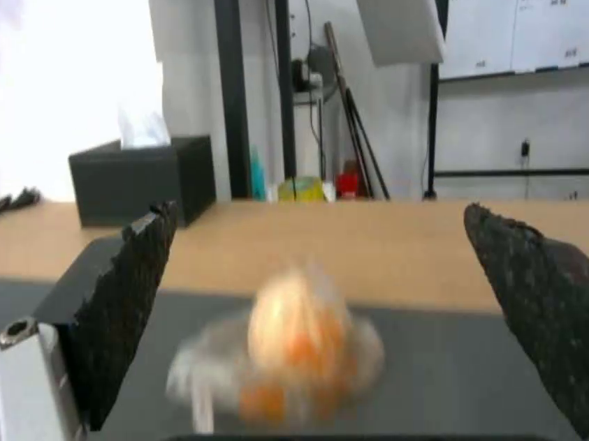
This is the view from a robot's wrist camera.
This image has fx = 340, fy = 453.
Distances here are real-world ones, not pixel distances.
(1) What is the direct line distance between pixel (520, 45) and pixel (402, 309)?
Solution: 242 cm.
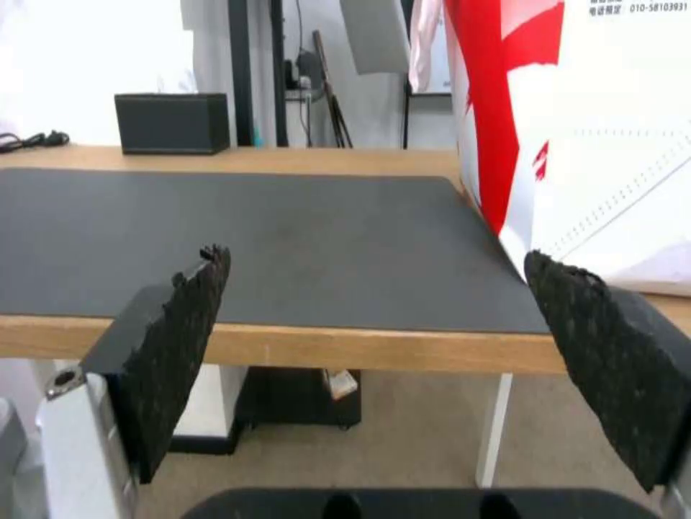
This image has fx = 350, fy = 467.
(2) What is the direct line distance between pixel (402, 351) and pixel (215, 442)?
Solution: 107 cm.
